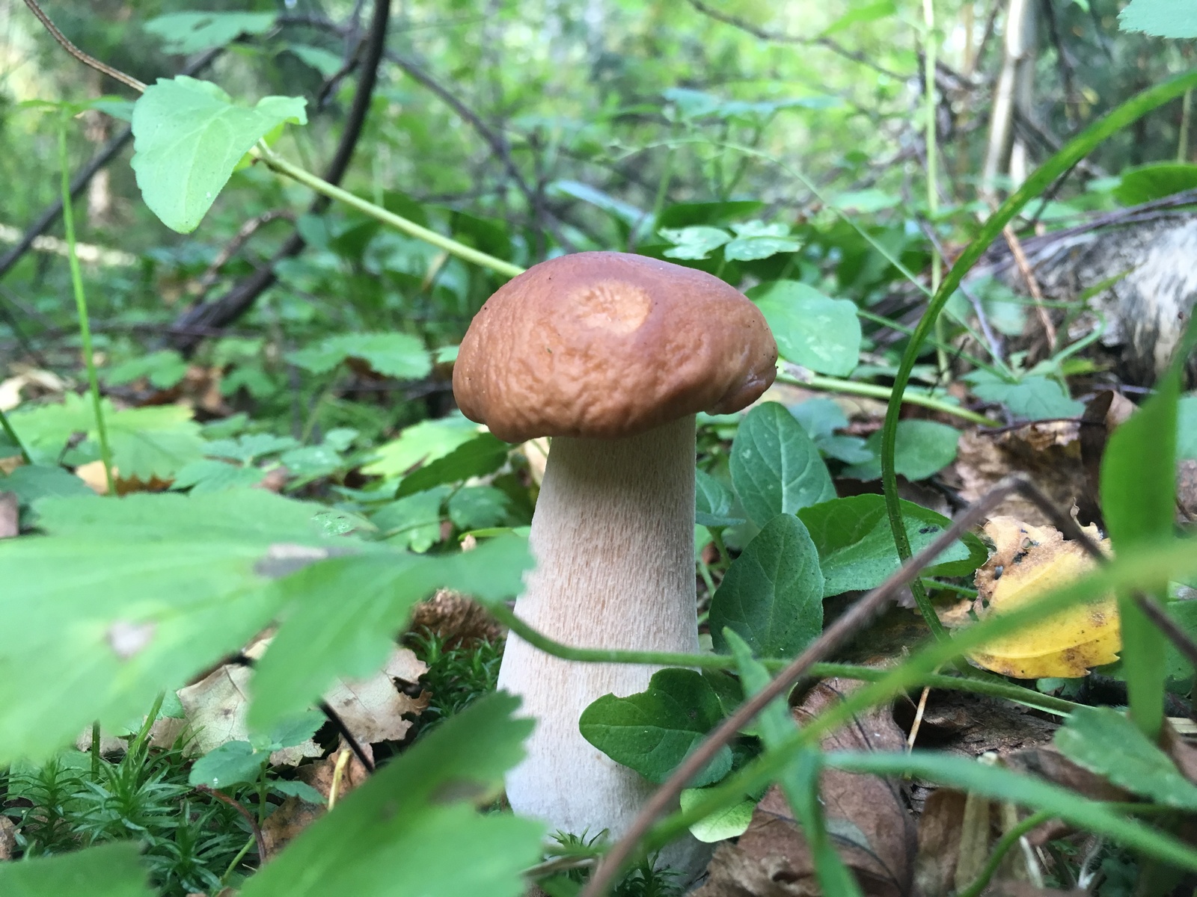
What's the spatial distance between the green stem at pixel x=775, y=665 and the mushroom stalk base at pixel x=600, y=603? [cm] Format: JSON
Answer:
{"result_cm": 6.2}
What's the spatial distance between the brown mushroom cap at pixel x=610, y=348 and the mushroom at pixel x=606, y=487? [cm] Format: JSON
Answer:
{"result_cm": 4.6}
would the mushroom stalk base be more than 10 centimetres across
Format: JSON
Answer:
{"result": false}
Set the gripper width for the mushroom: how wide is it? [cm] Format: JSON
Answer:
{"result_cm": 5.7}
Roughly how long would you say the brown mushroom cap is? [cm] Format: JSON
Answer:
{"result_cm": 6.9}
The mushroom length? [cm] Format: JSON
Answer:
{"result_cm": 13.5}
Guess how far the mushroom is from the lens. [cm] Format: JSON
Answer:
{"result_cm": 22.6}
